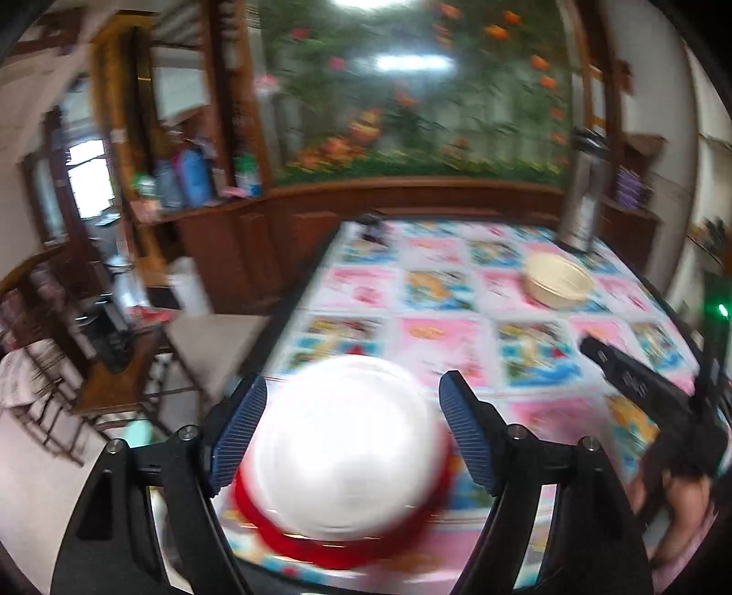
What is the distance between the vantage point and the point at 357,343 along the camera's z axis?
39.5cm

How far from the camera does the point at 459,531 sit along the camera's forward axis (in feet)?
0.56

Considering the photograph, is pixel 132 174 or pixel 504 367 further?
pixel 132 174

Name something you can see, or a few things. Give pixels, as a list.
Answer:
- round white plastic bowl (343,451)
- red plate (320,544)

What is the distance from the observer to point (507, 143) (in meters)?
1.15

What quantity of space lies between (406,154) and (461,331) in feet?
3.97

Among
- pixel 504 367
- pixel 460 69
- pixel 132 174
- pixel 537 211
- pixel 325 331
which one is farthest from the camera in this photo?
pixel 132 174

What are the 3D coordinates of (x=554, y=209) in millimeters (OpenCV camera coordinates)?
(1100, -488, 1178)

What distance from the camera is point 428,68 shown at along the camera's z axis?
98.3 cm

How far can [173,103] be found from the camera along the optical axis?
241.0cm

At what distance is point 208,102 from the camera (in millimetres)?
1133

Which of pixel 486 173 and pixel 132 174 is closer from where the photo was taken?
pixel 486 173

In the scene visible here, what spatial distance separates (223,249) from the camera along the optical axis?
1.52 meters

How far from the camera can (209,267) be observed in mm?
1622

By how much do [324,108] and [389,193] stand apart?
0.56 meters

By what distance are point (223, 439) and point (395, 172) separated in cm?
146.1

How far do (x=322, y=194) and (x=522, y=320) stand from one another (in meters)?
1.24

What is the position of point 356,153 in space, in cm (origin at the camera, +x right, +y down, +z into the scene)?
(2.6, -74.4, 130.3)
